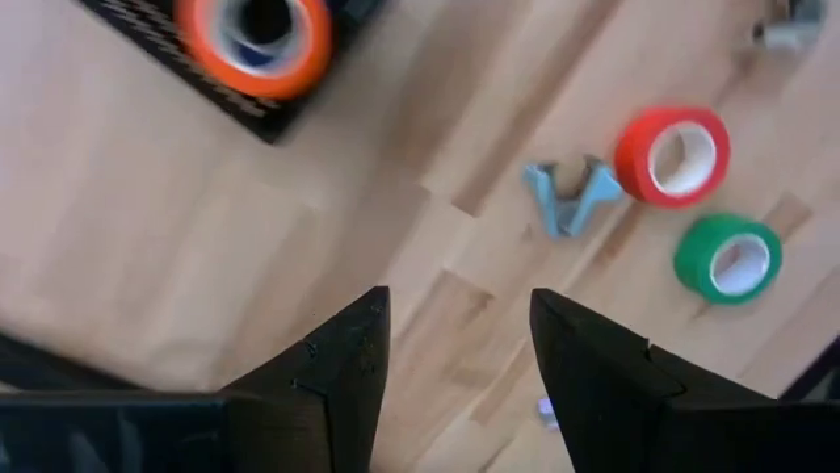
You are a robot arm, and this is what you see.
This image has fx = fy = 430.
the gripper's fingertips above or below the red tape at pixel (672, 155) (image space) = below
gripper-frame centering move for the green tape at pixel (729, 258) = right by 21 centimeters and down by 6 centimeters
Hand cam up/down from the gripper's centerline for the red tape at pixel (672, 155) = up
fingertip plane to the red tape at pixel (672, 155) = 19 centimeters
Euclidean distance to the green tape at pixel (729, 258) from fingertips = 28 centimeters
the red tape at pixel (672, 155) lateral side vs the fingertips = right
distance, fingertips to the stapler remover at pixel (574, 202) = 19 centimeters
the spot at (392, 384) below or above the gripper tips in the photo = below
